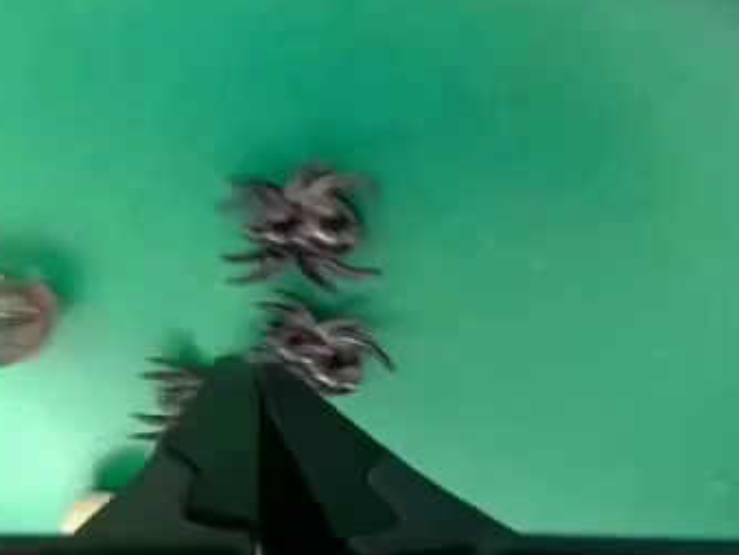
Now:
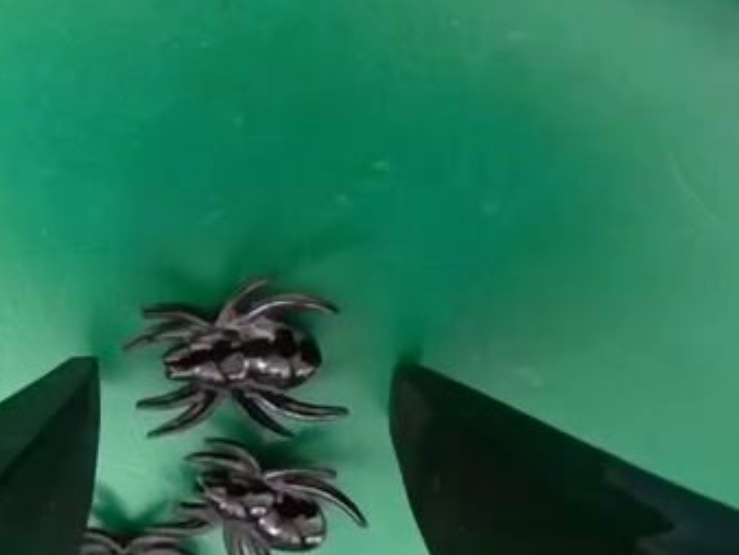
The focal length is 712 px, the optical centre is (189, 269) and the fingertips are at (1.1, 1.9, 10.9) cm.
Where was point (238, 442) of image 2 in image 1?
[296, 296]
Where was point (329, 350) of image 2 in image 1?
[371, 223]
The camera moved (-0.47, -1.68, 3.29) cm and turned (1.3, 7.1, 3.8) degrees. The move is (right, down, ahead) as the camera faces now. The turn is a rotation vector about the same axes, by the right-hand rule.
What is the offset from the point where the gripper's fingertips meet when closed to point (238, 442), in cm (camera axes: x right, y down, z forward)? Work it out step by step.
In image 1: (296, 296)
Lens distortion: small
With the camera's turn undone = (296, 296) rotated by (-1.3, -7.1, -3.8) degrees = (209, 308)
Shift in y = 308 - 442 = -134 px
Pixels from centre = 308 - 269 = 39 px
Depth = (focal length * move down - pixels from centre * move ahead) / shift = (712 * (-1.68) - 39 * 3.29) / (-134) = (-1196.16 - 128.31) / (-134) = -1324.47 / (-134) = 9.9 cm
Right of the camera = (x - centre x) * depth / focal length = (238 - 189) * 9.9 / 712 = 0.7 cm
Down from the camera = (y - centre y) * depth / focal length = (442 - 269) * 9.9 / 712 = 2.4 cm
Offset = (right, down, depth) - fingertips = (0.7, 2.4, 9.9) - (1.1, 1.9, 10.9) = (-0.4, 0.5, -1.0) cm
Between the fingers? yes
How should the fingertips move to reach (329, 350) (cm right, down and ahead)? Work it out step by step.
In image 1: (371, 223)
Lens distortion: small
With the camera's turn undone = (371, 223) rotated by (-1.3, -7.1, -3.8) degrees = (277, 231)
Shift in y = 231 - 350 = -119 px
Pixels from centre = 231 - 269 = -38 px
Depth = (focal length * move down - pixels from centre * move ahead) / shift = (712 * (-1.68) - (-38) * 3.29) / (-119) = (-1196.16 - (-125.02)) / (-119) = -1071.14 / (-119) = 9.0 cm
Right of the camera = (x - centre x) * depth / focal length = (329 - 189) * 9.0 / 712 = 1.8 cm
Down from the camera = (y - centre y) * depth / focal length = (350 - 269) * 9.0 / 712 = 1.0 cm
Offset = (right, down, depth) - fingertips = (1.8, 1.0, 9.0) - (1.1, 1.9, 10.9) = (0.7, -0.9, -1.9) cm
Between the fingers? maybe
